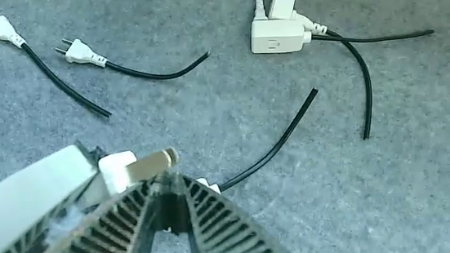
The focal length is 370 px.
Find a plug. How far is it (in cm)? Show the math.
Position in the image: (78, 52)
Edge pixels: (76, 62), (87, 46)
Apparent size = √((87 - 76)² + (62 - 46)²) = 19 px
Real size ≈ 2.0 cm
Distance from the camera = focal length · real size / apparent size = 370 · 2.0 / 19 = 38.9 cm
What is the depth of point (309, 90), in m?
0.355
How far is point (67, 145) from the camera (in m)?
0.343
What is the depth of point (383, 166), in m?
0.327
